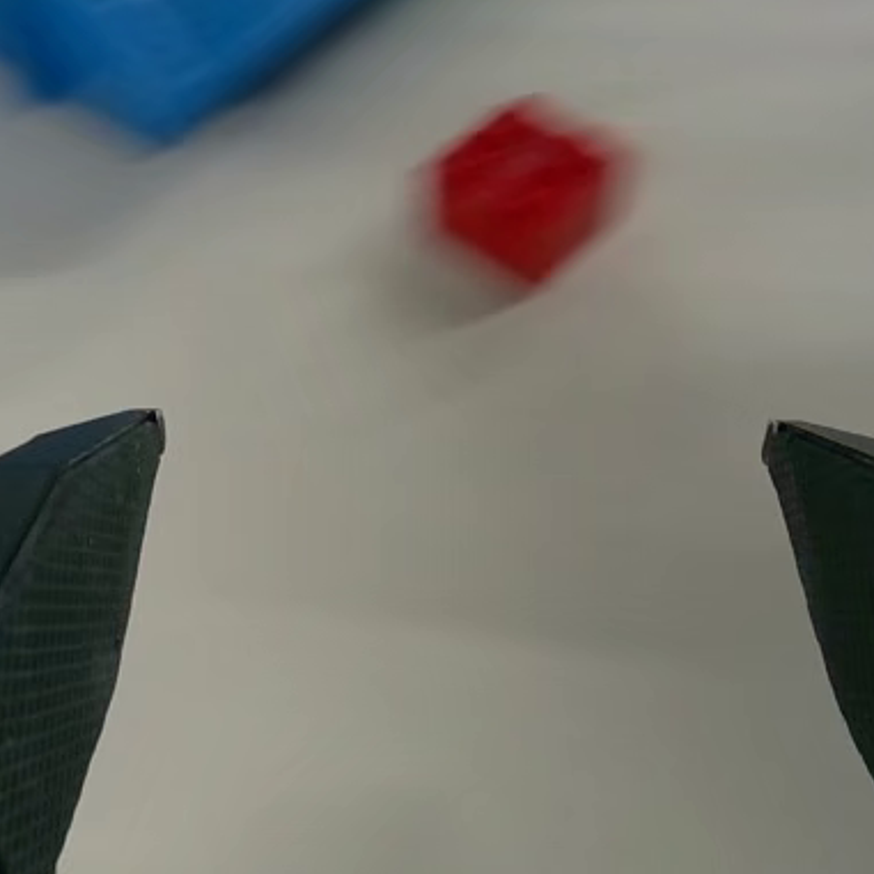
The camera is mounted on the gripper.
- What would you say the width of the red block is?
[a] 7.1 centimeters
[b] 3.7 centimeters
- b
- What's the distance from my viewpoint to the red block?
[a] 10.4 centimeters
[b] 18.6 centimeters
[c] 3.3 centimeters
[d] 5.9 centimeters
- b
